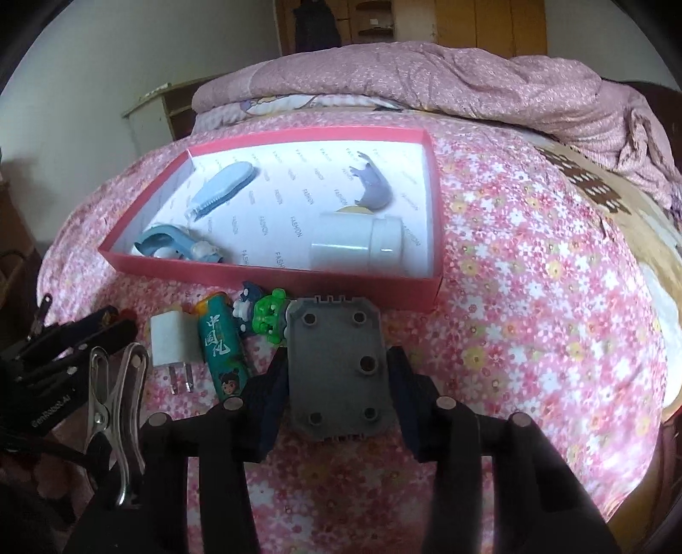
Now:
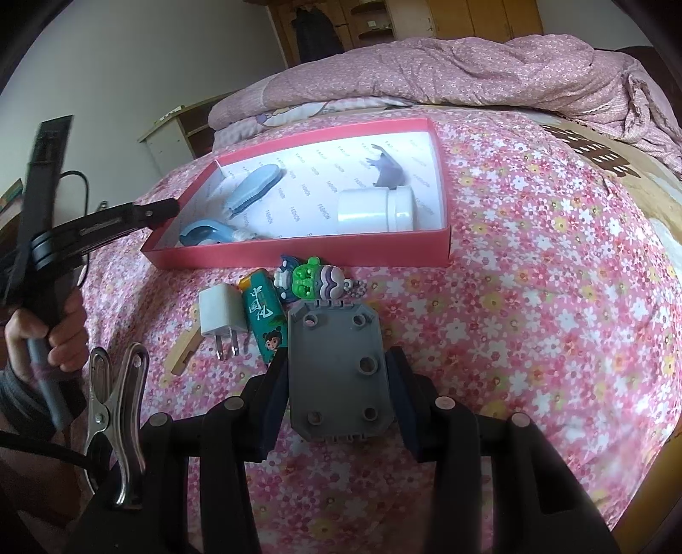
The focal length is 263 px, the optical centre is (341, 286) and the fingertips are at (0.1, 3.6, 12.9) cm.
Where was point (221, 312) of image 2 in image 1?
[174, 345]
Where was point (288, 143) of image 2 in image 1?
[267, 139]
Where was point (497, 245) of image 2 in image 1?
[486, 289]
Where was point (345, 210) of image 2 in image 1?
[321, 238]
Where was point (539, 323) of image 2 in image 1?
[522, 384]
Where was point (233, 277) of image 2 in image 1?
[191, 294]
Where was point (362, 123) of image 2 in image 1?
[350, 126]
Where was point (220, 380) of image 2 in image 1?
[175, 415]
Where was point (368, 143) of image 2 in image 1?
[354, 149]
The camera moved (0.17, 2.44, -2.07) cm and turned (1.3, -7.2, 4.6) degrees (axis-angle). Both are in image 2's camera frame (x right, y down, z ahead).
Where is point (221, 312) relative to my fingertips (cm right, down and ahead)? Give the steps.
In image 1: (174, 345)
Lens distortion: too large to triangulate
Depth by eye ~ 14.4 cm
Right of the camera ~ -7.1 cm
Down from the camera ~ 1.5 cm
From the fingertips = (right, down, depth) - fingertips = (-7.1, 1.5, 14.4) - (0.1, 3.6, 12.9) = (-7.2, -2.1, 1.5) cm
Is that point where the fingertips would close? no
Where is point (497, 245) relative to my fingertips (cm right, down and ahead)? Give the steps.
In image 1: (486, 289)
Lens distortion: too large to triangulate
Depth by eye ~ 15.0 cm
Right of the camera ~ 10.3 cm
Down from the camera ~ -2.7 cm
From the fingertips = (right, down, depth) - fingertips = (10.3, -2.7, 15.0) - (0.1, 3.6, 12.9) = (10.2, -6.3, 2.1) cm
Is that point where the fingertips would close? no
